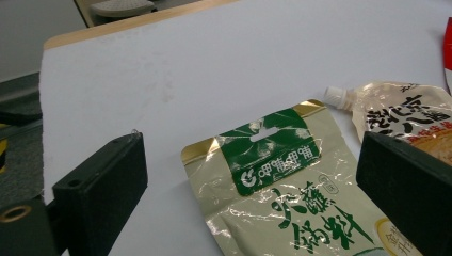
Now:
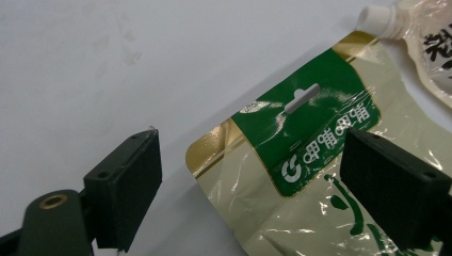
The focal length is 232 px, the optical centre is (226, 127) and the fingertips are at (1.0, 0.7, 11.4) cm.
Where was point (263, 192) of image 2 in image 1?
[225, 187]
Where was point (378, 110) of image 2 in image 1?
[320, 153]
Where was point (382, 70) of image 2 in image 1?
[326, 127]
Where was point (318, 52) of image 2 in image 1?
[282, 108]
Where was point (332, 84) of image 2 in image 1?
[287, 129]
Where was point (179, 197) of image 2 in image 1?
[173, 187]
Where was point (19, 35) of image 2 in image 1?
[102, 76]
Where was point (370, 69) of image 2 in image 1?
[317, 125]
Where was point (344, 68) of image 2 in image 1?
[299, 121]
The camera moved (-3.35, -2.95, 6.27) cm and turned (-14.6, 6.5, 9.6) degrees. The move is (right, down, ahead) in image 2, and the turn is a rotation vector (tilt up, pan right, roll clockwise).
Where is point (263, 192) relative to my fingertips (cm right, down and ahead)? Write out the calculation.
Same point in image 1: (225, 187)
Lens distortion: small
With the camera's turn undone = (225, 187) rotated by (14.6, -6.5, -9.6) degrees = (204, 128)
Disparity in y = 128 - 192 = -64 px
Pixels from centre = 128 - 127 = 1 px
Depth = (focal length * move down - pixels from centre * move ahead) / disparity = (232 * (-2.95) - 1 * 6.27) / (-64) = (-684.4 - 6.27) / (-64) = -690.67 / (-64) = 10.8 cm
Right of the camera = (x - centre x) * depth / focal length = (263 - 226) * 10.8 / 232 = 1.7 cm
Down from the camera = (y - centre y) * depth / focal length = (192 - 127) * 10.8 / 232 = 3.0 cm
Offset = (right, down, depth) - fingertips = (1.7, 3.0, 10.8) - (1.0, 0.7, 11.4) = (0.7, 2.3, -0.6) cm
Would closing now pinch that exact spot? no
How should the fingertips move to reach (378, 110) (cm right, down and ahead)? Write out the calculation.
Same point in image 1: (320, 153)
Lens distortion: small
With the camera's turn undone = (320, 153) rotated by (14.6, -6.5, -9.6) degrees = (290, 80)
Disparity in x = 290 - 378 = -88 px
Pixels from centre = 290 - 226 = 64 px
Depth = (focal length * move right - pixels from centre * move ahead) / disparity = (232 * (-3.35) - 64 * 6.27) / (-88) = (-777.2 - 401.28) / (-88) = -1178.48 / (-88) = 13.4 cm
Right of the camera = (x - centre x) * depth / focal length = (378 - 226) * 13.4 / 232 = 8.8 cm
Down from the camera = (y - centre y) * depth / focal length = (110 - 127) * 13.4 / 232 = -1.0 cm
Offset = (right, down, depth) - fingertips = (8.8, -1.0, 13.4) - (1.0, 0.7, 11.4) = (7.8, -1.7, 2.0) cm
Would closing now pinch that exact spot? no
